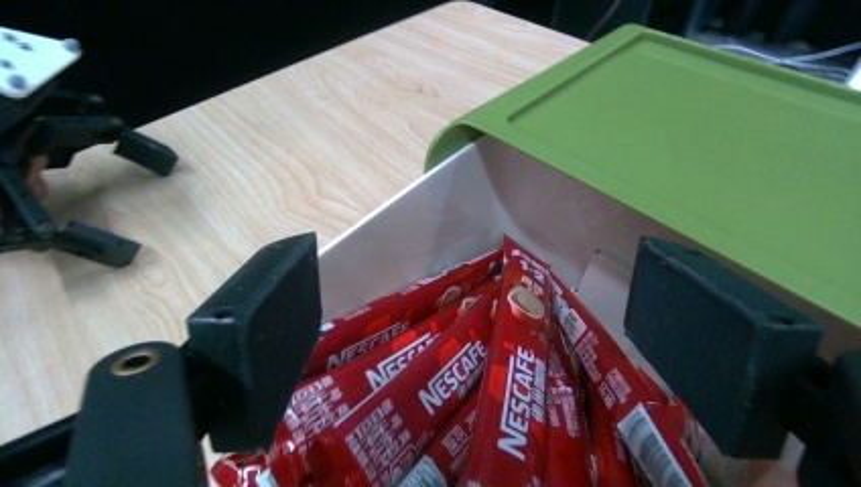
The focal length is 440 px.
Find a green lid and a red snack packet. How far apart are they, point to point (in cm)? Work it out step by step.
Green lid: pixel (703, 134), depth ≈ 15.9 cm
Red snack packet: pixel (374, 323), depth ≈ 16.2 cm
Offset in the image plane ≈ 13.8 cm
Depth offset = 16.2 - 15.9 = 0.3 cm
Total distance = sqrt(offset in the image plane^2 + depth offset^2) = sqrt(13.8^2 + 0.3^2) = 13.8 cm
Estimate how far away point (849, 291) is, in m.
0.109
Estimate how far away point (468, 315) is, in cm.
17.2
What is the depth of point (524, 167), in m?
0.179
